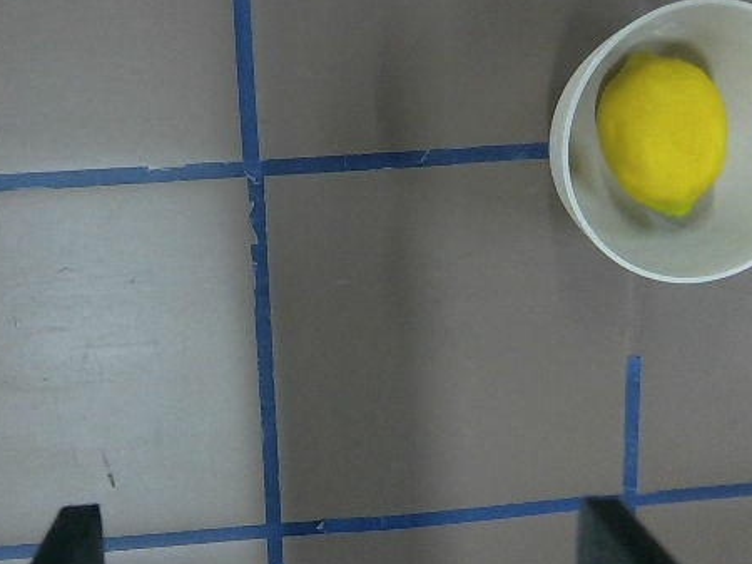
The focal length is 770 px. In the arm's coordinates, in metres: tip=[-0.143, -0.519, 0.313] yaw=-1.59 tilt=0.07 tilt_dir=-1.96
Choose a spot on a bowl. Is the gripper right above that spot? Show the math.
Bowl: pixel (751, 52)
Going straight down, the gripper lands at: (264, 261)
Offset right in the picture: about 0.268 m
Offset up in the picture: about 0.117 m
Picture right, in the arm's axes = (cos(yaw), sin(yaw)) = (cos(-1.59), sin(-1.59)) = (-0.019, -1.000)
Picture up, in the arm's axes = (-sin(yaw), cos(yaw)) = (1.000, -0.019)
Move = offset right * picture right + offset up * picture up = 0.268 * (-0.019, -1.000) + 0.117 * (1.000, -0.019) = (0.112, -0.270) m
Target = tip + move = (-0.143, -0.519) + (0.112, -0.270) = (-0.031, -0.789) m
Distance to move = sqrt(0.112^2 + (-0.270)^2) = 0.292 m
Lined up (within 0.02 m)? 0.292 >= 0.02, so no
